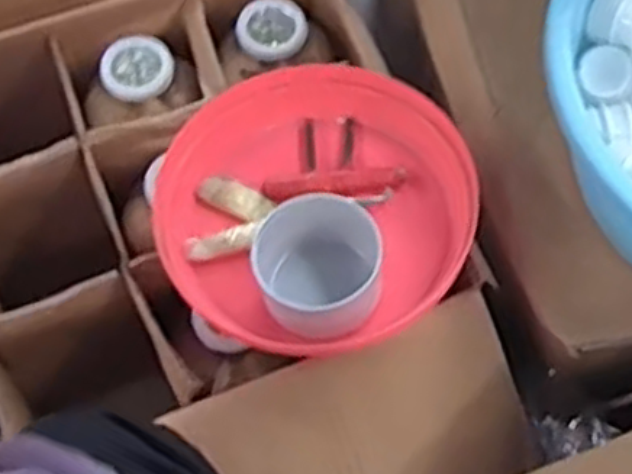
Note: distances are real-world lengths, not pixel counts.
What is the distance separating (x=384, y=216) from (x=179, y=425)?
0.701 feet

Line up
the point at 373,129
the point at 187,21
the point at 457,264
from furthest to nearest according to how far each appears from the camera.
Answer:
the point at 187,21, the point at 373,129, the point at 457,264

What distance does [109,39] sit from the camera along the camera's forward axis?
0.823 metres

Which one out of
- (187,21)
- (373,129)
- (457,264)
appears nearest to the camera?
(457,264)

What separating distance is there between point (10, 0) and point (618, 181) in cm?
53.8

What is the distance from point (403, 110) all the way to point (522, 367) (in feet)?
0.715

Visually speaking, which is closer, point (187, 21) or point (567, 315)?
point (567, 315)

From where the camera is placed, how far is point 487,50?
77.9 cm

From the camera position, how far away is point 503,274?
71.3cm

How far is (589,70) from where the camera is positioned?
68.0cm

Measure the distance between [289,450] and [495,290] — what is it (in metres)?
0.196

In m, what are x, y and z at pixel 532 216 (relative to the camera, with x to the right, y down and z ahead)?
(0.166, -0.016, 0.719)

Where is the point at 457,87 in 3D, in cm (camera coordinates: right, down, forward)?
(11.7, -12.3, 77.7)

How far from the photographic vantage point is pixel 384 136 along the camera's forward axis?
0.739 meters

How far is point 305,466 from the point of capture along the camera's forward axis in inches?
26.19

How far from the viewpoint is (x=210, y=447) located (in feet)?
2.138

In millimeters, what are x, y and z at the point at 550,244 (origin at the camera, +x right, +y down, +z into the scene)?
(177, 5, 709)

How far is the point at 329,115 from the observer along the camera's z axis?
0.757 meters

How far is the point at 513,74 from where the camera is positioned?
769mm

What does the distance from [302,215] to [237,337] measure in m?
0.098

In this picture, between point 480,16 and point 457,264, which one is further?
point 480,16

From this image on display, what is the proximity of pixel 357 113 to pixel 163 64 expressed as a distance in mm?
170

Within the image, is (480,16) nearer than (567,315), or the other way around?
(567,315)
